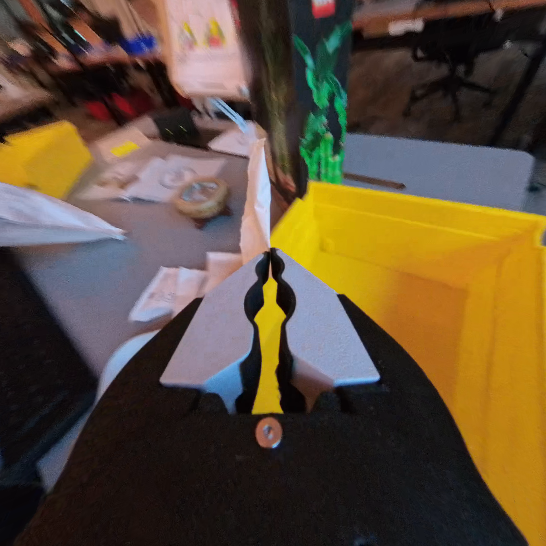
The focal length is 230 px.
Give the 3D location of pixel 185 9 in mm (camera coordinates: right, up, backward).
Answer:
(-167, 502, -437)

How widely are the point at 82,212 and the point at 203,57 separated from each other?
0.39 metres

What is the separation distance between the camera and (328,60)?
0.22 m

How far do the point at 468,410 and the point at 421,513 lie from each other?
188 millimetres

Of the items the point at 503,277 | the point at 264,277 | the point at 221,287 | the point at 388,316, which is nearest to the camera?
the point at 221,287

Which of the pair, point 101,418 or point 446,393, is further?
point 446,393

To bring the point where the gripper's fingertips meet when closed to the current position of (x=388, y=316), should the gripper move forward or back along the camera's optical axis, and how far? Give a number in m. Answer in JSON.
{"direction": "forward", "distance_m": 0.105}

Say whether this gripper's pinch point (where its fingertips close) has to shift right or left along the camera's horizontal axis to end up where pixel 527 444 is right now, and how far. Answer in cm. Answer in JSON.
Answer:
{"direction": "right", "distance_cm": 13.1}

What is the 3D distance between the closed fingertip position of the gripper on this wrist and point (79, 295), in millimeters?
390

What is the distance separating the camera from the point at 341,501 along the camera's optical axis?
1.61 inches

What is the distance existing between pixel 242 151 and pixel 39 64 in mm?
5943

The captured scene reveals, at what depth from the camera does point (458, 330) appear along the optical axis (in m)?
0.23

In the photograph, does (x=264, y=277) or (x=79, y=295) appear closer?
(x=264, y=277)

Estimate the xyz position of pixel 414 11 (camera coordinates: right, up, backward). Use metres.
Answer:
(0.625, 1.159, -1.014)

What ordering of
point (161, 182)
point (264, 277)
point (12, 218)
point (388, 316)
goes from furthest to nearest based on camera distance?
point (161, 182)
point (12, 218)
point (388, 316)
point (264, 277)

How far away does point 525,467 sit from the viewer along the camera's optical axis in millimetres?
113

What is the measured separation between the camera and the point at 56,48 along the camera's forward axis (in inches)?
129.21

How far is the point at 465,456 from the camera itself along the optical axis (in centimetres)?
5.0

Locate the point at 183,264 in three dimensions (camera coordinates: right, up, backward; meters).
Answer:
(-0.146, 0.014, -0.374)

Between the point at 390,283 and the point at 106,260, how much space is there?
1.537 ft

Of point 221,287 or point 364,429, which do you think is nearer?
point 364,429

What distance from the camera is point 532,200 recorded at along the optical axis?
3.754 feet

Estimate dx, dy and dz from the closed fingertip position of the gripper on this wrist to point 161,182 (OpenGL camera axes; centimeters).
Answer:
(-26.4, 20.3, -39.4)

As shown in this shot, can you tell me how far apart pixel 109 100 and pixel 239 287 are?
4775 millimetres

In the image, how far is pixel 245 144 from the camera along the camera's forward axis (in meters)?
0.59

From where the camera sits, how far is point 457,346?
8.82 inches

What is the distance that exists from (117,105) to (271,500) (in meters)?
4.75
